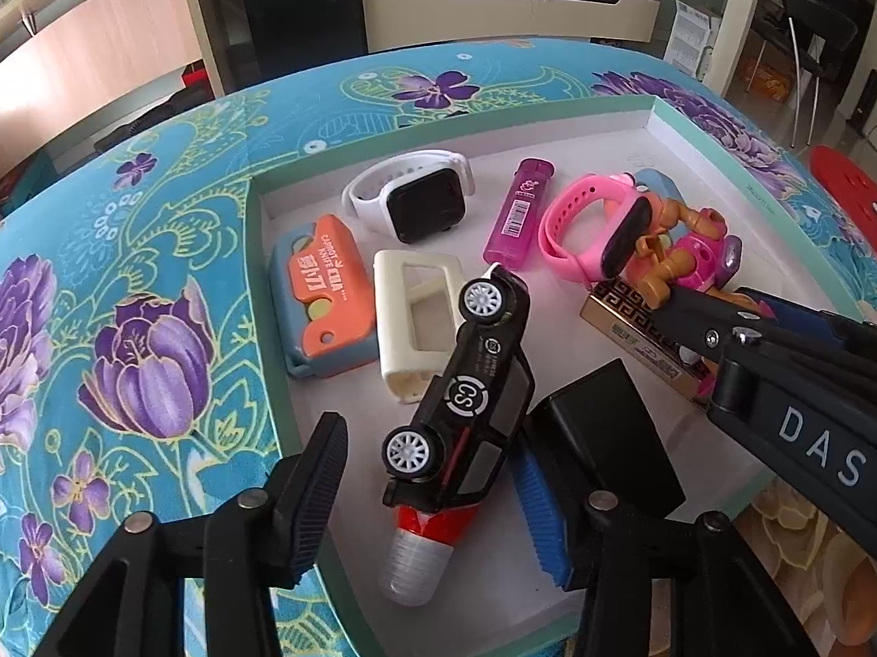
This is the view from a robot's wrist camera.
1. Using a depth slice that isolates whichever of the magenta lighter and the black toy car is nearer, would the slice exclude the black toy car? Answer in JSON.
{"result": "no"}
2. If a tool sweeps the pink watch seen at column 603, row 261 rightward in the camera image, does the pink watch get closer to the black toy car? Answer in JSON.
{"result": "no"}
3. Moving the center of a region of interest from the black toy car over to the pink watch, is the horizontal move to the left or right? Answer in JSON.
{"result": "right"}
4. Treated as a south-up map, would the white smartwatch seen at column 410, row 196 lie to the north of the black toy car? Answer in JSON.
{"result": "no"}
